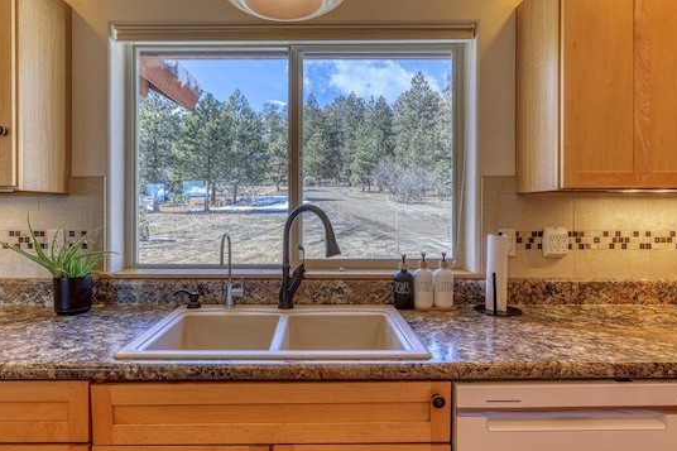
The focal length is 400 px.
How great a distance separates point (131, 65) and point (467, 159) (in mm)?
1564

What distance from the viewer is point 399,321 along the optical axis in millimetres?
1403

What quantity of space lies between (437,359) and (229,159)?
1270mm

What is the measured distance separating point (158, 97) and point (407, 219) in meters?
1.26

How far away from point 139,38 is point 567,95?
1.67 m

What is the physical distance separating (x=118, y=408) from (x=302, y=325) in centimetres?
68

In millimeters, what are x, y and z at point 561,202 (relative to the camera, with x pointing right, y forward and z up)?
(934, 1671, 95)

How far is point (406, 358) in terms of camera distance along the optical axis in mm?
1039

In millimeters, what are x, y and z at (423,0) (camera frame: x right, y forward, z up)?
(358, 1682, 943)

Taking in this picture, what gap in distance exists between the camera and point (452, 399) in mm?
1015

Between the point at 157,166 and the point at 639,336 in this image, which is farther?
the point at 157,166

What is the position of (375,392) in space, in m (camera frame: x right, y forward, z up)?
(0.09, 1.01, -0.42)

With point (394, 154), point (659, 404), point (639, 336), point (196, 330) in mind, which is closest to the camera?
point (659, 404)

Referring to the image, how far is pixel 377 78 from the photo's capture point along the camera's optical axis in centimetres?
181

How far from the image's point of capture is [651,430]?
1.00 meters

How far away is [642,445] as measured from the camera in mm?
995

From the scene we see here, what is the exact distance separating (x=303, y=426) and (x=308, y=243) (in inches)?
36.2

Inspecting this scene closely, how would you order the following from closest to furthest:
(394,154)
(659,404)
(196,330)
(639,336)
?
(659,404), (639,336), (196,330), (394,154)

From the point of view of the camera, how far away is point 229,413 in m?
1.01

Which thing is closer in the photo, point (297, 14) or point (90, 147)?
point (297, 14)

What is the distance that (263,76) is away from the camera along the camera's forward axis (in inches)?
72.2

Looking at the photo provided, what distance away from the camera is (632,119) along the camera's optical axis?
53.5 inches

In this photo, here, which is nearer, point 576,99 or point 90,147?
point 576,99
